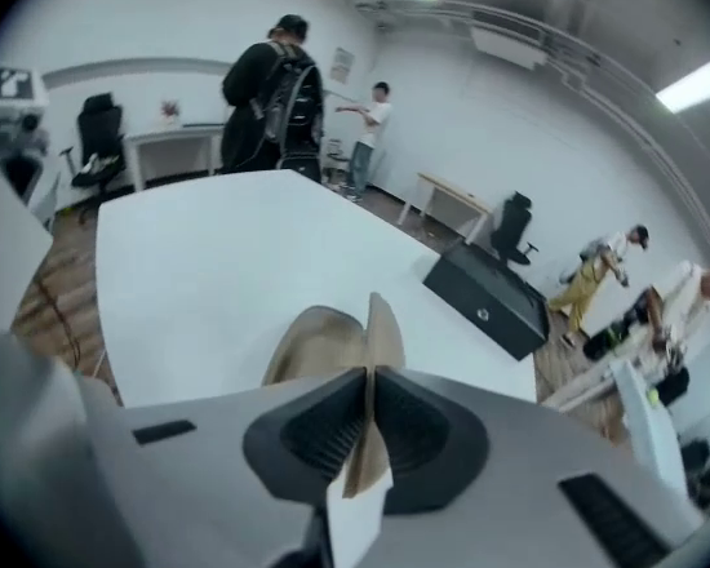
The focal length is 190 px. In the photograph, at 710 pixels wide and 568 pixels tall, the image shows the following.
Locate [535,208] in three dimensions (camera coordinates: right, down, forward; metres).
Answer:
(2.566, -1.042, 2.025)

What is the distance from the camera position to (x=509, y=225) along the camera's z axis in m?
2.135

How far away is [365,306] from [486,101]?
3503 mm

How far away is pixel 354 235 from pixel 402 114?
3.455m

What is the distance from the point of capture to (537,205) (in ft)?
6.516

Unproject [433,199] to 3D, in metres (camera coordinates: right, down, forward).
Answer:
(1.289, -1.396, 2.912)

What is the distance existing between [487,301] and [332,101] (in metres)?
3.682

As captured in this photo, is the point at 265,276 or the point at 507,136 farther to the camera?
the point at 507,136

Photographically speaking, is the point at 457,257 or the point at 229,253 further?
the point at 457,257

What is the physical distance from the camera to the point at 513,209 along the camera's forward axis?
2083mm

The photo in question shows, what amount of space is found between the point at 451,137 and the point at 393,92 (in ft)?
4.295

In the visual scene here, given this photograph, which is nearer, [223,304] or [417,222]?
[223,304]

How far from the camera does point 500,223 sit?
2.238 meters

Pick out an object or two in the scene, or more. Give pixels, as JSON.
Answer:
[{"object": "raised lid", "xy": [380, 329]}]

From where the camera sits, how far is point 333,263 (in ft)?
1.160

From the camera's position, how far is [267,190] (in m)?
0.495

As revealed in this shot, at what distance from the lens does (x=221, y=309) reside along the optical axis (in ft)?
0.740

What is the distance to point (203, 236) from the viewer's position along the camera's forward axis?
29.8 cm
